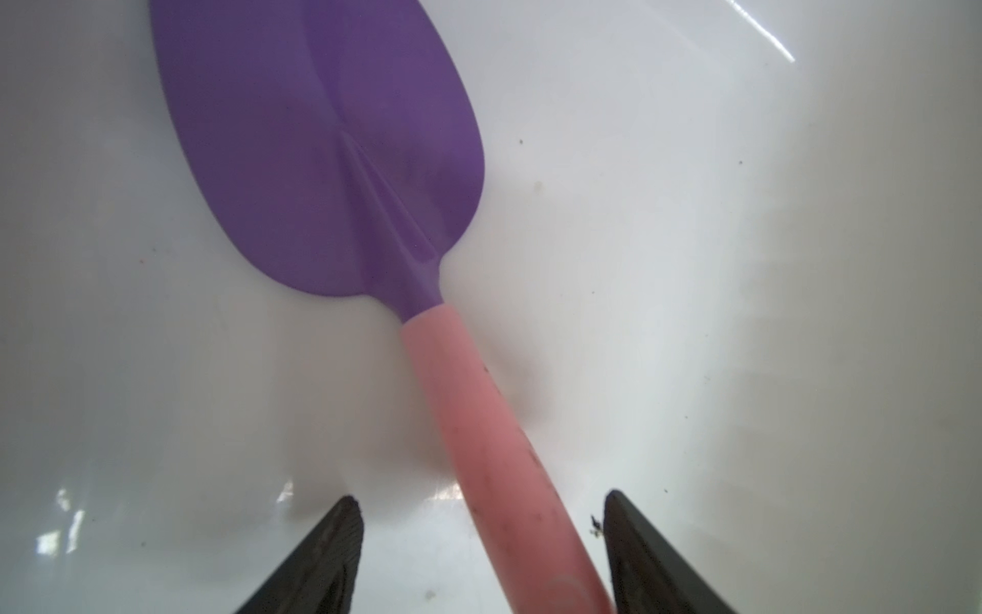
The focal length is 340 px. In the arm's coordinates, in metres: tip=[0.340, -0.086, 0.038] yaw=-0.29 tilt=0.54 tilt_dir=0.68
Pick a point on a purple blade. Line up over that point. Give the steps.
Purple blade: at (322, 113)
Going straight down, the gripper lands at: (482, 508)
Error right in the picture ≈ -0.040 m
Error up in the picture ≈ 0.101 m
Picture right, in the arm's axes = (cos(yaw), sin(yaw)) = (cos(-0.29), sin(-0.29)) = (0.958, -0.286)
Picture up, in the arm's axes = (-sin(yaw), cos(yaw)) = (0.286, 0.958)
Move = error right × picture right + error up × picture up = -0.040 × (0.958, -0.286) + 0.101 × (0.286, 0.958) = (-0.009, 0.108) m
Target = tip + move = (0.340, -0.086) + (-0.009, 0.108) = (0.331, 0.022) m
Length of the move = √((-0.009)² + 0.108²) = 0.108 m
Lined up to begin with (within 0.02 m)? 0.108 ≥ 0.02, so no
